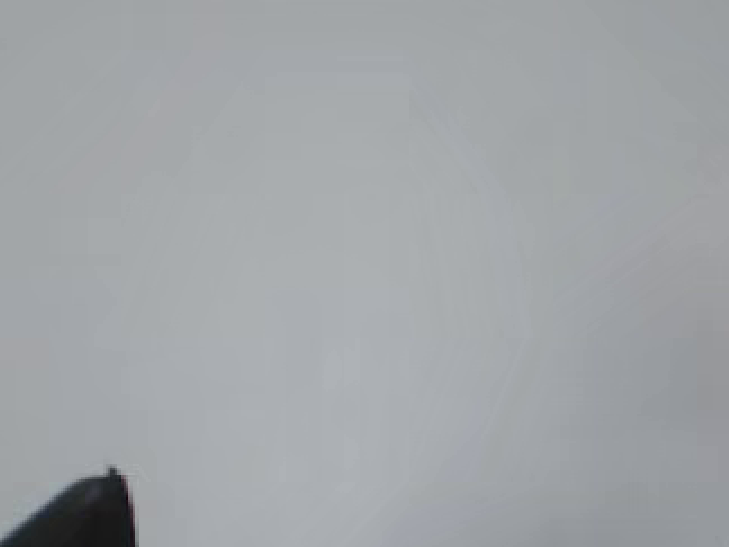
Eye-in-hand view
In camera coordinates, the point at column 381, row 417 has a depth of 0.363 meters.
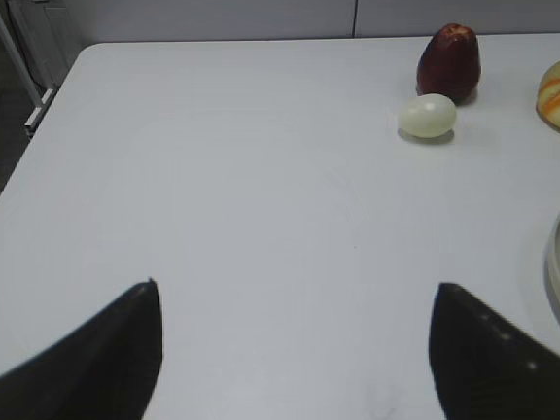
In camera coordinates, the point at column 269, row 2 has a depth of 0.634 meters.
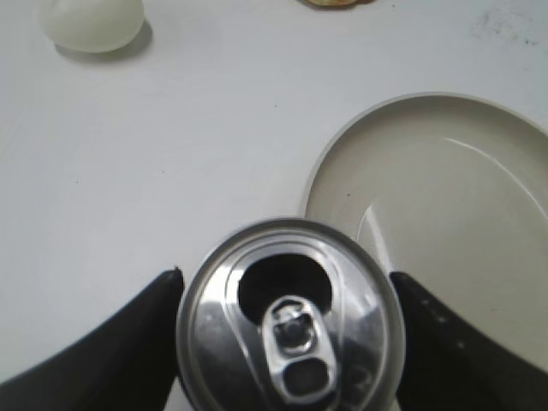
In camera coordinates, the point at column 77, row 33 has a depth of 0.240 meters.
